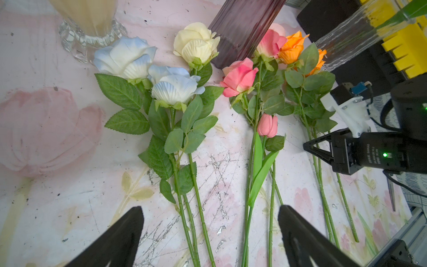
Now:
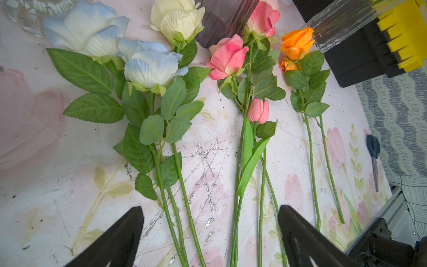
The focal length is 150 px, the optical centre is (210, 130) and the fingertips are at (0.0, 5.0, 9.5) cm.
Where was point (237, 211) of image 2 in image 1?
[247, 221]
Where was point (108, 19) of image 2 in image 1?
[142, 49]
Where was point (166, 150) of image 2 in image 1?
[183, 159]
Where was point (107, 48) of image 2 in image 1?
[140, 72]
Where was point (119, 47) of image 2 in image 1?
[148, 71]
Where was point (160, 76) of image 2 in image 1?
[182, 95]
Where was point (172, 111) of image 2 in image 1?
[190, 125]
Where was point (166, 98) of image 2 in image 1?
[186, 113]
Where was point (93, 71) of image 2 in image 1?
[127, 91]
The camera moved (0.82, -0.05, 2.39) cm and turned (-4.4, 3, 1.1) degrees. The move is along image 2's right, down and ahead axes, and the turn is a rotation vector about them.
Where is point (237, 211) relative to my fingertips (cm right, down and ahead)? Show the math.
Match in image 1: (247, 221)
Lens distortion: small
With the camera's turn undone = (247, 221) rotated by (4.4, -3, -1.1) degrees = (239, 204)
Parallax in y = 204 - 211 = -7 px, too small to triangulate
Depth ~ 24.0 cm
Right of the camera ~ 4.2 cm
Down from the camera ~ 12.2 cm
From the fingertips = (right, down, depth) - fingertips = (4.2, 12.2, 24.0) - (0.0, 5.0, 9.5) = (4.2, 7.2, 14.5) cm
Between the fingers? no
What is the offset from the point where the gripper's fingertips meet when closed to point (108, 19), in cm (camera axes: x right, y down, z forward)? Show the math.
Match in image 1: (142, 49)
Lens distortion: small
With the camera's turn undone = (142, 49) rotated by (4.4, -3, -1.1) degrees = (127, 33)
Parallax in x = 127 - 108 = 19 px
Pixels from centre = 127 - 210 = -83 px
Depth = (focal length * move right - pixels from centre * move ahead) / parallax = (150 * 0.82 - (-83) * 2.39) / 19 = (123 - (-198.37)) / 19 = 321.37 / 19 = 16.9 cm
Right of the camera ~ -11.5 cm
Down from the camera ~ -11.7 cm
From the fingertips = (right, down, depth) - fingertips = (-11.5, -11.7, 16.9) - (0.0, 5.0, 9.5) = (-11.5, -16.7, 7.4) cm
Between the fingers? no
